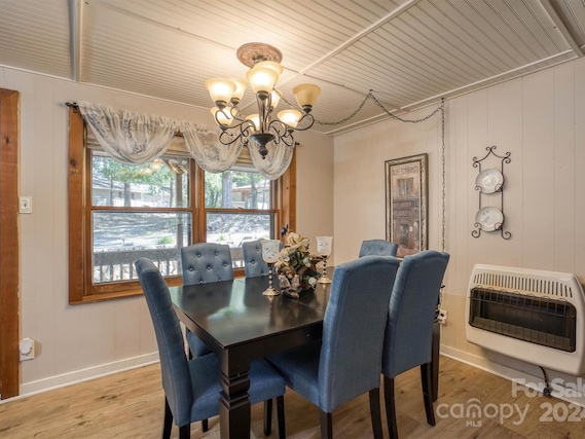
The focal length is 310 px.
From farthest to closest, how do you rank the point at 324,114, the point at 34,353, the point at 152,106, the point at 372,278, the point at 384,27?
1. the point at 324,114
2. the point at 152,106
3. the point at 34,353
4. the point at 384,27
5. the point at 372,278

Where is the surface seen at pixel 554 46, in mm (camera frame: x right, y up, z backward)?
(1702, 1122, -2029)

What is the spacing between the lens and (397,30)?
6.06 ft

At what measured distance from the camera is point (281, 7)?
64.3 inches

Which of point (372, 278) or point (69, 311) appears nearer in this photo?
point (372, 278)

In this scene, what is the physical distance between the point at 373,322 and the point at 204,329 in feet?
2.66

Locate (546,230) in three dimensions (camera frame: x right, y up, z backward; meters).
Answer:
(1.86, -0.08, -2.28)

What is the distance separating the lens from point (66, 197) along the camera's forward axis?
2398 millimetres

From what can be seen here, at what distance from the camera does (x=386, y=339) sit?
174cm

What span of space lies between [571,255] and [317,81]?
88.1 inches

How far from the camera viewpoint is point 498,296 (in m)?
2.38

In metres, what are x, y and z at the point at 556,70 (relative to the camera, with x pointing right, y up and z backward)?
(1.90, 1.07, -2.25)

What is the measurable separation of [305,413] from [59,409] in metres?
1.66

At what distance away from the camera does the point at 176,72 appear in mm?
2327

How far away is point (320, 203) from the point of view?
3.94 m

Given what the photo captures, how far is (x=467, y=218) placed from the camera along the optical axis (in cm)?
274

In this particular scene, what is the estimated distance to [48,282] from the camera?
2336 millimetres

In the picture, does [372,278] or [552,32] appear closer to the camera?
[372,278]

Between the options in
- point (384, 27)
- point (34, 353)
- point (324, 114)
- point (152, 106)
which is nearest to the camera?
point (384, 27)

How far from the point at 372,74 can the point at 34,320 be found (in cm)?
317

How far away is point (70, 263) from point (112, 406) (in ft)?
3.63

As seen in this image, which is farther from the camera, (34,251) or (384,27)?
(34,251)

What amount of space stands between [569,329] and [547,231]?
67 cm
